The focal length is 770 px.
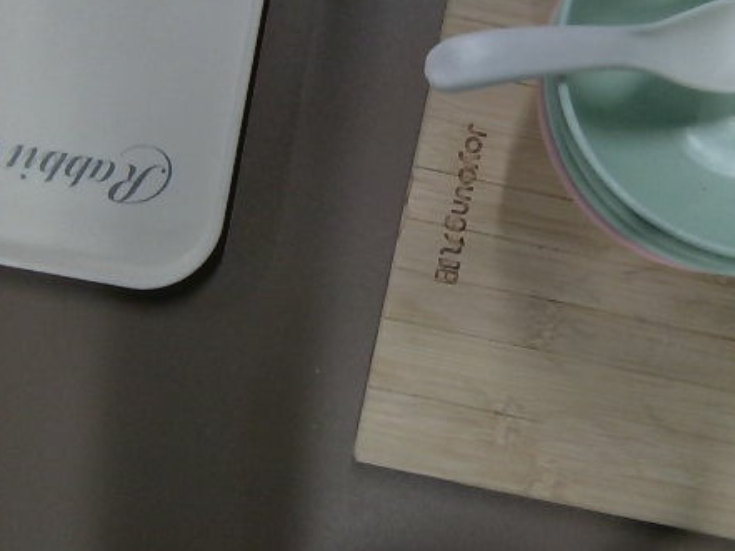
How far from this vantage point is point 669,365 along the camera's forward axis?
13.29 inches

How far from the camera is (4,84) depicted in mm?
352

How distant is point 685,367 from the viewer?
1.106 feet

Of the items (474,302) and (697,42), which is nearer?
(697,42)

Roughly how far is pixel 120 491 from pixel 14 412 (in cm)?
6.0

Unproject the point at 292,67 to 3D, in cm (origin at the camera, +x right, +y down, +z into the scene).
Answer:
(-3.4, -9.4, 34.6)

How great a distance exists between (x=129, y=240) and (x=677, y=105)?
239mm

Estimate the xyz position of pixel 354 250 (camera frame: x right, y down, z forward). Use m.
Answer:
(-0.006, -0.011, 0.348)

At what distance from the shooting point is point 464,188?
0.336m

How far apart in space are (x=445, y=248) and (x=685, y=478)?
147mm

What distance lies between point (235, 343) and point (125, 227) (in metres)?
0.072

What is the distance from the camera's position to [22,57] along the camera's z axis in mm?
351

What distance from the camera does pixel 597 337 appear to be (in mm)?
338

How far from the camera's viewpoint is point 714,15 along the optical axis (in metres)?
0.266

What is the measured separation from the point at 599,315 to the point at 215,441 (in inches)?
7.09

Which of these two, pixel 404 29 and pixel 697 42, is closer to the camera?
pixel 697 42

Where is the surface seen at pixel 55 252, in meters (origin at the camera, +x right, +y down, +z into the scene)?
(-0.139, -0.011, 0.354)

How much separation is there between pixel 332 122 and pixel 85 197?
116 mm

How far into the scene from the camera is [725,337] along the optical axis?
0.336m

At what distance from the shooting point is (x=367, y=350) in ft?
1.146

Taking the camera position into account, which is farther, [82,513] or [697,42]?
[82,513]
